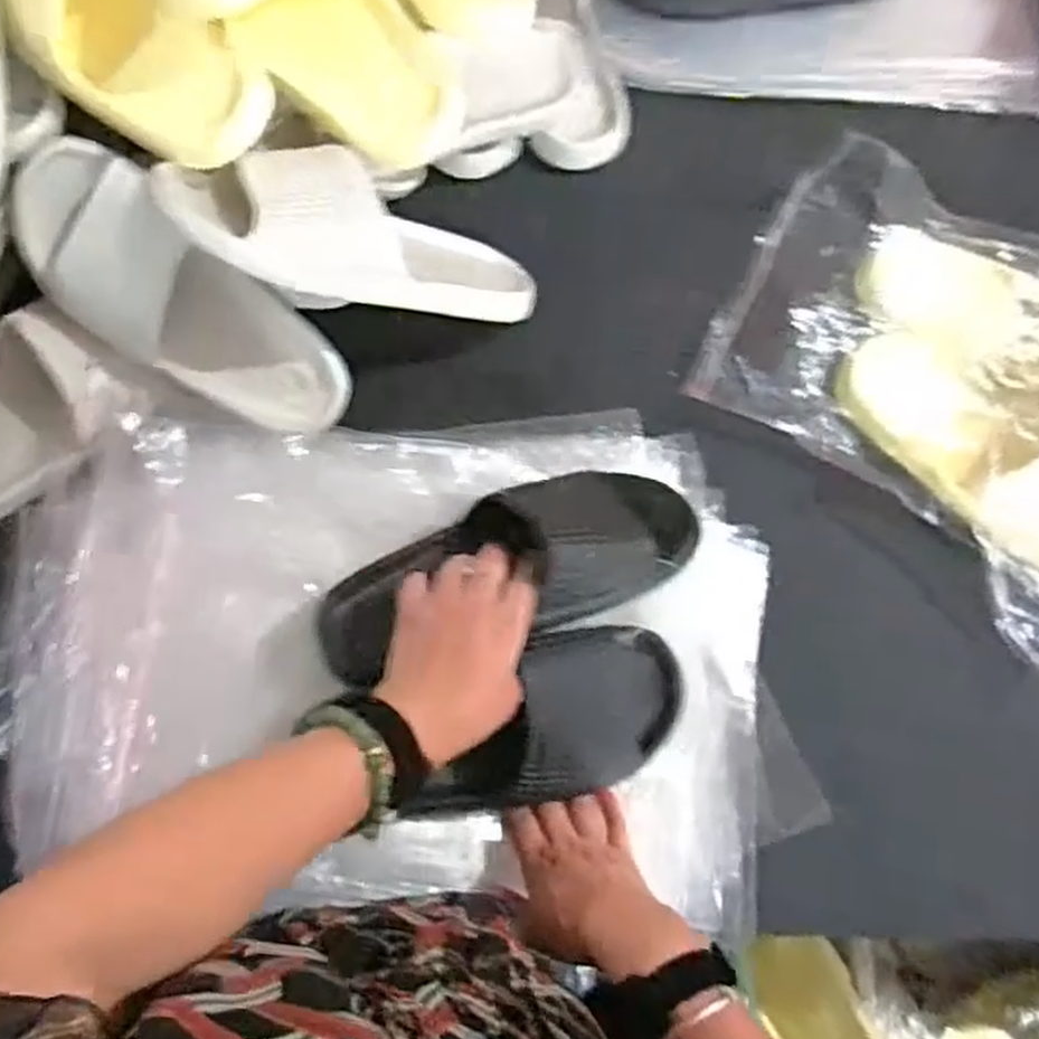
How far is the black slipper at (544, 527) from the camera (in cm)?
57.9
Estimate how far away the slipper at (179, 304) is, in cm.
62.6
